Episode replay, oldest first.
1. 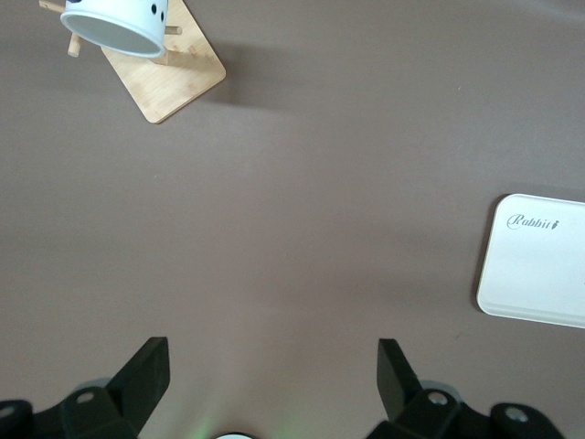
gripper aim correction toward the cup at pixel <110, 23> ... 177 mm left, then 247 mm up
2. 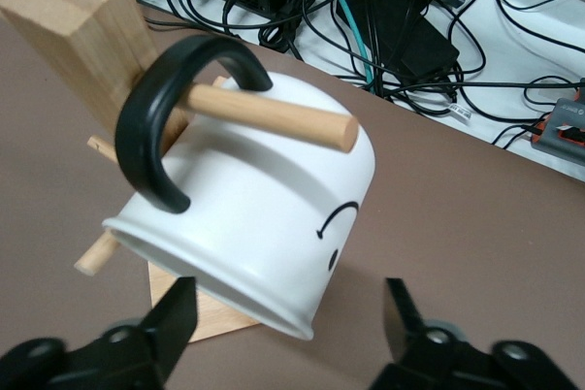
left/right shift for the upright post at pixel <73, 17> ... 53 mm left
